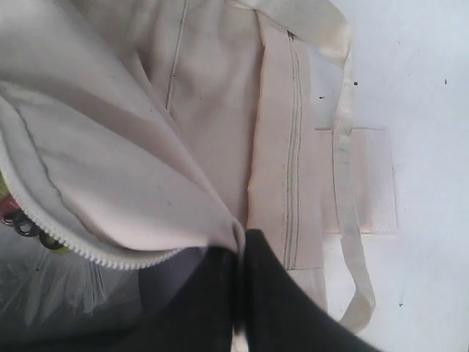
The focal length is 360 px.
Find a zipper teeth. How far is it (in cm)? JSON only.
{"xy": [294, 148], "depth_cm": 28.7}
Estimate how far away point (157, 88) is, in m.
0.279
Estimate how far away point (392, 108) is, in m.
0.379
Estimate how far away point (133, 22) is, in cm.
28.6
